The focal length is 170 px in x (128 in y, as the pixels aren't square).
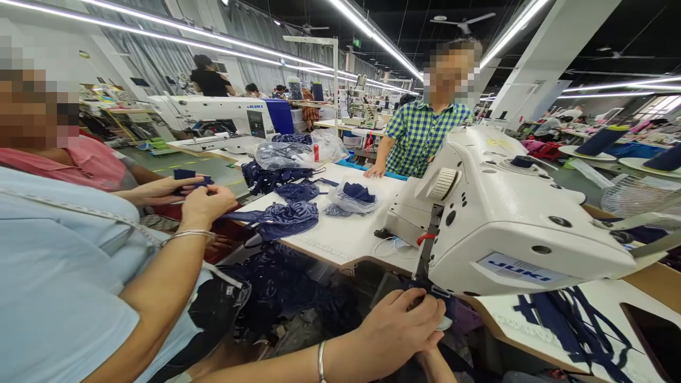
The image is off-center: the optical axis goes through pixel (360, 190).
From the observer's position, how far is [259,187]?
78.3 centimetres

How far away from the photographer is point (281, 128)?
3.703ft

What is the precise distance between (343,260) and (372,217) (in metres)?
0.201

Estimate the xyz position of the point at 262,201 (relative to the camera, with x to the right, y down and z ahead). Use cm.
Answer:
(-35.6, 5.4, 61.2)

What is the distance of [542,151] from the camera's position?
488.7cm

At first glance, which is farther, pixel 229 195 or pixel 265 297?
pixel 265 297

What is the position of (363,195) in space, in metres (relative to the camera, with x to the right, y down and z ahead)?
(0.011, 0.029, 0.632)

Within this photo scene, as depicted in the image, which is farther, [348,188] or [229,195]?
[348,188]

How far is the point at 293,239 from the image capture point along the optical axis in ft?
1.579

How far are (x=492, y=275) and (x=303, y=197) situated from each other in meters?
0.588

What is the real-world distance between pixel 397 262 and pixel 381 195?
0.297 m

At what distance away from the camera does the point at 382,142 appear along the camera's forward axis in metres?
0.952

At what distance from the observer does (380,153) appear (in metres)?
0.922

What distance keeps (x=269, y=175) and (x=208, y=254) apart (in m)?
0.491

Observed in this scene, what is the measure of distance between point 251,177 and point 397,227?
28.90 inches

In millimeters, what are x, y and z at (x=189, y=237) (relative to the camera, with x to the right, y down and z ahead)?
(-273, 100, 268)

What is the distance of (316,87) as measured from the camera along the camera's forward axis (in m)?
0.862

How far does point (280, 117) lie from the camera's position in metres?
1.093

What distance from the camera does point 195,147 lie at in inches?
32.86

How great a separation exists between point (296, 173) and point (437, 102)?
812 mm
